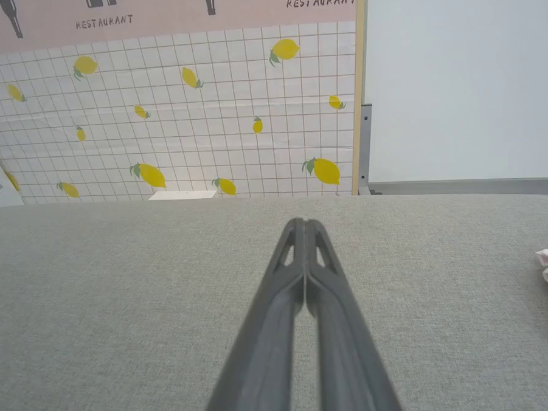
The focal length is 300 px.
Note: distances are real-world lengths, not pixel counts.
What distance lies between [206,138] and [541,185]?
3.840 feet

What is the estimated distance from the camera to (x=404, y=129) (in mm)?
978

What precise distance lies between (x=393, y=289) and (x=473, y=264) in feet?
0.291

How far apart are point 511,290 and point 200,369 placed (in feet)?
0.850

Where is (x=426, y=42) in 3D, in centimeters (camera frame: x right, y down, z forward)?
(45.4, -48.4, 84.7)

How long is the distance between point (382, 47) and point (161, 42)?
0.638 meters

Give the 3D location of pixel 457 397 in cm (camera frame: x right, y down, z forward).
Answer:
(11.2, 11.8, 17.6)

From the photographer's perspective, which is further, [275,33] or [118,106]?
[118,106]

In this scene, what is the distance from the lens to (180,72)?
33.76 inches

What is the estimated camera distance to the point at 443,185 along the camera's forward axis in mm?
1056

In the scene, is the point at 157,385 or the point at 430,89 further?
the point at 430,89

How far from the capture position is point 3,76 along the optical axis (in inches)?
37.02

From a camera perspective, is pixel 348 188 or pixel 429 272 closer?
pixel 429 272

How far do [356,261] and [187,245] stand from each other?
18.9 centimetres

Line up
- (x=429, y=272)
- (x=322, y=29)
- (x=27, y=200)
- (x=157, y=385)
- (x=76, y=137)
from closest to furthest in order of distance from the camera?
1. (x=157, y=385)
2. (x=429, y=272)
3. (x=322, y=29)
4. (x=76, y=137)
5. (x=27, y=200)

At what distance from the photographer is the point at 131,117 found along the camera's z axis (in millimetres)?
946

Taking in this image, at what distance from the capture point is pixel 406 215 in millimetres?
366

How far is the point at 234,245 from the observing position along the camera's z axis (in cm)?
34.2

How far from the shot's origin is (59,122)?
3.255 ft

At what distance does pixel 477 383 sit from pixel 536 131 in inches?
43.04

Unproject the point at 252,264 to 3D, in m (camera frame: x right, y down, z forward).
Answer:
(-0.021, 0.060, 0.308)

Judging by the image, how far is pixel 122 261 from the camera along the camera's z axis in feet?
1.106

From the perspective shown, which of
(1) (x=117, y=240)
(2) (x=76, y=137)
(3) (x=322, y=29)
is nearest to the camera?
(1) (x=117, y=240)
